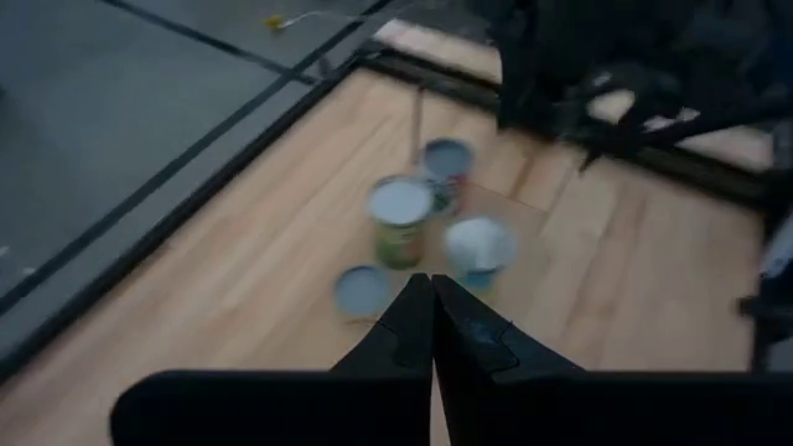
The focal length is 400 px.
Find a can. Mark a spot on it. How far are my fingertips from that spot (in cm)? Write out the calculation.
Where the fingertips would meet: at (436, 297), depth ≈ 11.0 cm
Can: at (400, 198), depth ≈ 43.8 cm
Forward = object depth - fingertip depth = 43.8 - 11.0 = 32.8 cm
Right of the fingertips ≈ -0.8 cm
Down from the fingertips ≈ -4.9 cm
Straight-line distance = sqrt(forward^2 + right^2 + down^2) = sqrt(32.8^2 + (-0.8)^2 + (-4.9)^2) = 33.2 cm
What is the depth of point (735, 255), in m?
0.566
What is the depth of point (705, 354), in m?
0.483
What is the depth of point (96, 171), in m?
1.837
